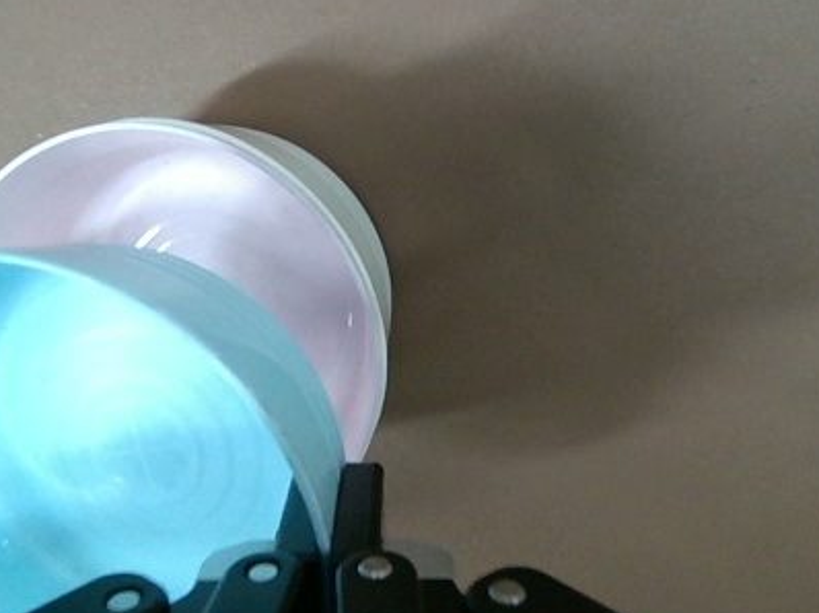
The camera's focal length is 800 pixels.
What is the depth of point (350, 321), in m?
0.245
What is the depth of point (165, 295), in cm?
14.3
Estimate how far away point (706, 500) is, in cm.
23.6
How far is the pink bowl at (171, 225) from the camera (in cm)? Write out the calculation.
Physical size ≈ 11.5 cm
Opposite edges: (34, 148), (387, 338)
Apparent size = sqrt((387 - 34)^2 + (338 - 148)^2) = 401 px
Depth = focal length * physical size / apparent size = 800 * 11.5 / 401 = 22.9 cm
